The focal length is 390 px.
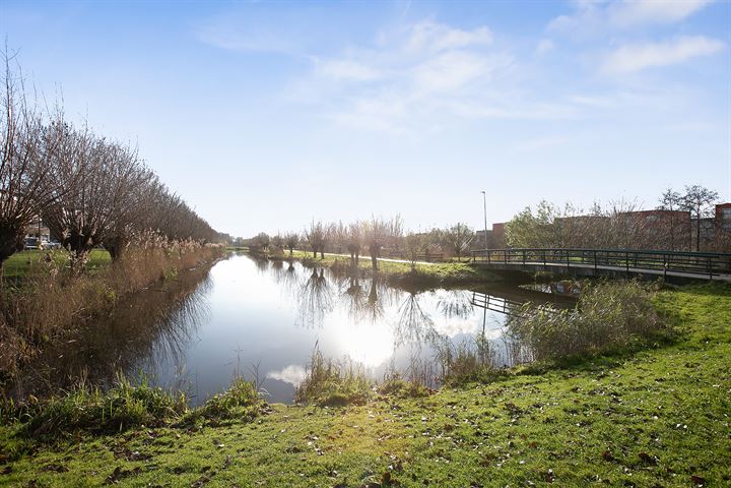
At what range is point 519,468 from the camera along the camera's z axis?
4.47 metres

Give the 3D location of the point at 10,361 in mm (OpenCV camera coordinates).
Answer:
(-7742, 2558, 8508)

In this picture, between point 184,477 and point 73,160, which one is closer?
point 184,477

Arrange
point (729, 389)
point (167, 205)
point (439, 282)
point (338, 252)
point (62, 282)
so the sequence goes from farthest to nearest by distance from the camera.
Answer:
point (338, 252) > point (167, 205) > point (439, 282) > point (62, 282) > point (729, 389)

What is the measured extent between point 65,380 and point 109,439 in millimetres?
4323

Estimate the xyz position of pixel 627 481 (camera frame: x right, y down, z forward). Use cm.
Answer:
(278, 251, 412)

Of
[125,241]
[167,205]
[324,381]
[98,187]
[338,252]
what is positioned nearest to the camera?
[324,381]

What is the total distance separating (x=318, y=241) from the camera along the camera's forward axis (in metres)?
51.5

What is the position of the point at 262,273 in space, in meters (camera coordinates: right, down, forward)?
(-10.69, 3.11, 40.44)

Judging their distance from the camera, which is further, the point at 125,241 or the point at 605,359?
the point at 125,241

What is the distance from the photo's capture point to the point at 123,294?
1841 centimetres

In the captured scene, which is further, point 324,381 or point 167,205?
point 167,205

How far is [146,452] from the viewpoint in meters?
5.17

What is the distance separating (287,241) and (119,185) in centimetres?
5019

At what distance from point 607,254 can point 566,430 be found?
24.6 metres

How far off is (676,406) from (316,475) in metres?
5.24

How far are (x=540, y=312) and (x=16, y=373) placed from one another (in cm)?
1356

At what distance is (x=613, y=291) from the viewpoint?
1438 cm

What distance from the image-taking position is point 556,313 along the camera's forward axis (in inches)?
493

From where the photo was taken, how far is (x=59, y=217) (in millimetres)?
16453

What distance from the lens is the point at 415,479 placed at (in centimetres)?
437

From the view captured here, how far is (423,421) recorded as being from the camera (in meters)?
6.09

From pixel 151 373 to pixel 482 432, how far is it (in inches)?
318
